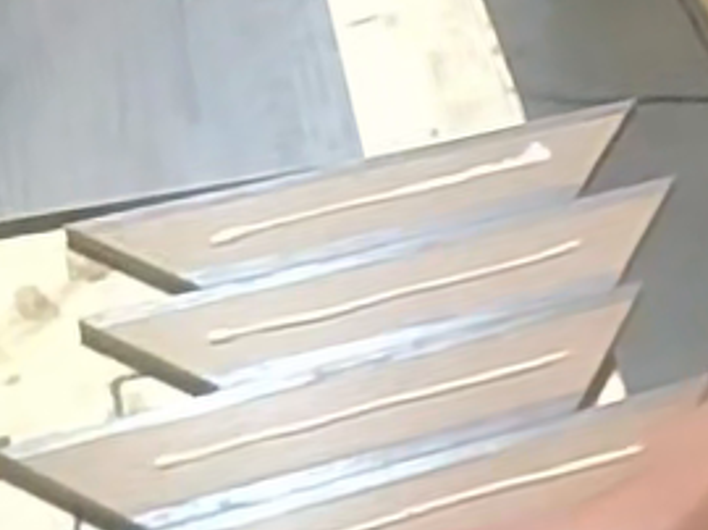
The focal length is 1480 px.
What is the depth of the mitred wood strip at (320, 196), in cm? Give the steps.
Opposite edges: (67, 244), (628, 119)
Actual size ≈ 22.0 cm
Size in the image = √((628 − 67)² + (244 − 119)²) = 575 px
Depth = focal length × actual size / size in the image = 1480 × 22.0 / 575 = 56.6 cm
